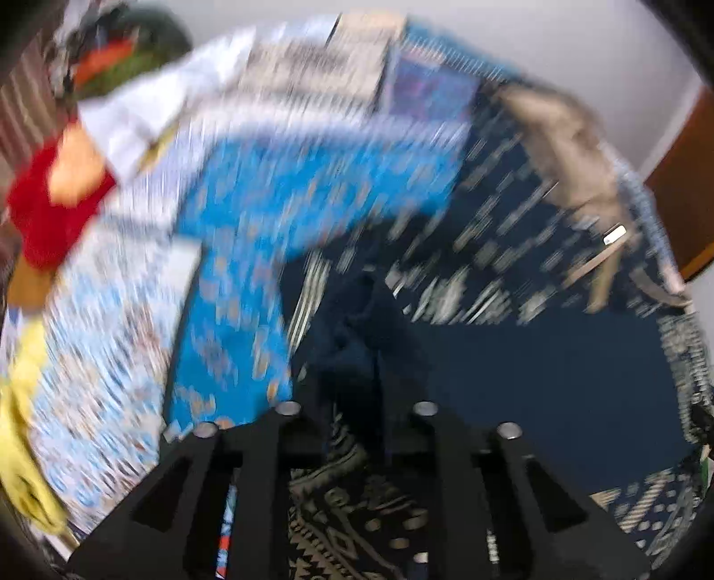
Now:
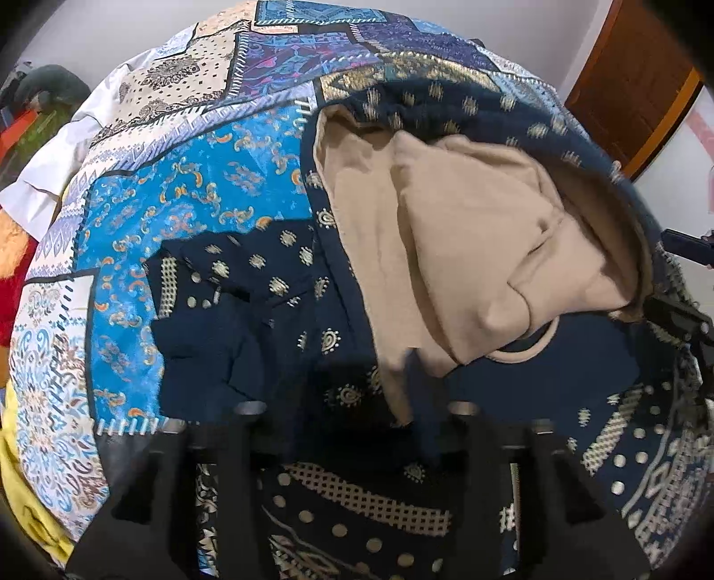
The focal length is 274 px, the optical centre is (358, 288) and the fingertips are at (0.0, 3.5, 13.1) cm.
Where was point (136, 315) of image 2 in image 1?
[253, 317]
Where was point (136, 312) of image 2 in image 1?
[253, 314]
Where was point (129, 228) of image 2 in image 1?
[263, 211]
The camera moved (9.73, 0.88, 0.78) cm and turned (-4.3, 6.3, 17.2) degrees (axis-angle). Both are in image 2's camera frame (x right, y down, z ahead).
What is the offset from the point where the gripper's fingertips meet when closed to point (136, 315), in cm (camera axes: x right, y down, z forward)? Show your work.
In image 1: (253, 317)
Lens distortion: too large to triangulate
Depth by eye ≈ 17.2 cm
Right of the camera ≈ -18.5 cm
Down from the camera ≈ 2.2 cm
From the fingertips = (right, down, depth) − fingertips = (-18.5, 2.2, 17.2) − (0.0, 3.5, 13.1) = (-18.5, -1.3, 4.1) cm
Between the fingers? no
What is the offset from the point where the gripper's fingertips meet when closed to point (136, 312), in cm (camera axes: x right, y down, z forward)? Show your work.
In image 1: (253, 314)
Lens distortion: too large to triangulate
Depth by eye ≈ 17.3 cm
Right of the camera ≈ -18.6 cm
Down from the camera ≈ 2.0 cm
From the fingertips = (right, down, depth) − fingertips = (-18.6, 2.0, 17.3) − (0.0, 3.5, 13.1) = (-18.6, -1.5, 4.2) cm
Between the fingers? no
